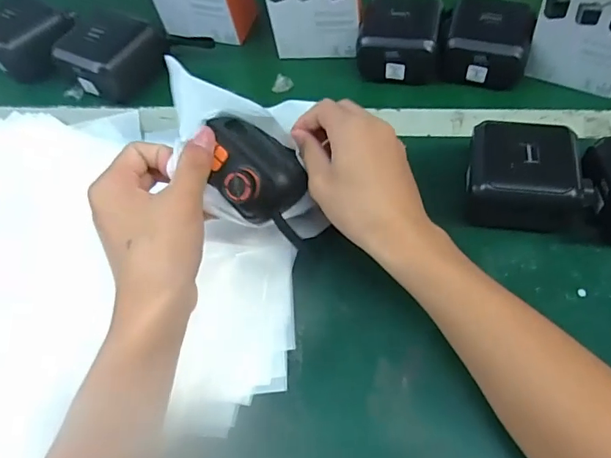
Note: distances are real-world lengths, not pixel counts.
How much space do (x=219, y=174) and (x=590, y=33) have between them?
37.7 centimetres

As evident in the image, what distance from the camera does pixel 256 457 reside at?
0.351 meters

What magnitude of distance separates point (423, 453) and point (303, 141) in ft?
0.851

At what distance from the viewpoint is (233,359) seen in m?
0.390

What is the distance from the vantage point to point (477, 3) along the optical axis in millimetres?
515

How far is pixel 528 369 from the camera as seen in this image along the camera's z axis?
0.938 ft

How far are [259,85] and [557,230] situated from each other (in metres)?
0.396

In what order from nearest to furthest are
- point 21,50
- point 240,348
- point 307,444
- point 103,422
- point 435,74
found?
1. point 103,422
2. point 307,444
3. point 240,348
4. point 435,74
5. point 21,50

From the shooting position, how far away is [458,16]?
0.514 m

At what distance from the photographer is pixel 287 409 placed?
368 millimetres

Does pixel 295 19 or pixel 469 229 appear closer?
pixel 469 229

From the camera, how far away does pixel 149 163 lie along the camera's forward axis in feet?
1.244

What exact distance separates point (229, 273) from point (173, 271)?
0.321 ft

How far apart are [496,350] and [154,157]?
0.278 metres

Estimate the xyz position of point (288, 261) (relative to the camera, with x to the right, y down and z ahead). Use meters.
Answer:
(-0.014, 0.028, 0.432)

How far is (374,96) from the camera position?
23.58 inches

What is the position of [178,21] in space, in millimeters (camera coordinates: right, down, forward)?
(-147, -246, 608)

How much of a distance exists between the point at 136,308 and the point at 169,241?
47mm

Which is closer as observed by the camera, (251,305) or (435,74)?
(251,305)

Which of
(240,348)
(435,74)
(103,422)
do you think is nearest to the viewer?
(103,422)

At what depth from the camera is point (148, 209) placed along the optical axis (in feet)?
1.137

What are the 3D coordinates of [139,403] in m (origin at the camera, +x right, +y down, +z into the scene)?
(-0.103, 0.110, 0.321)
